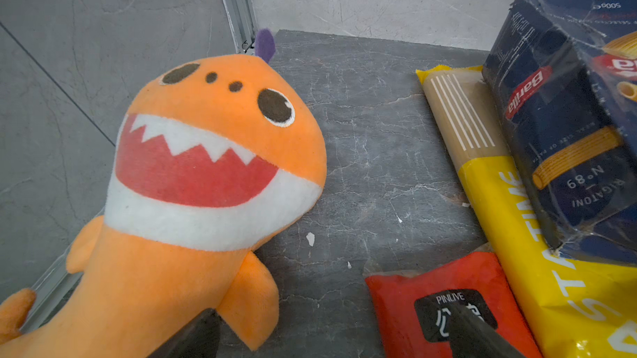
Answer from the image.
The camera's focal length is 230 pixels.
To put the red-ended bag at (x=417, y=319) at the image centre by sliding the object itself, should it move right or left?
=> left
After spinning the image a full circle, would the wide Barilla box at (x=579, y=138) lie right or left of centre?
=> right
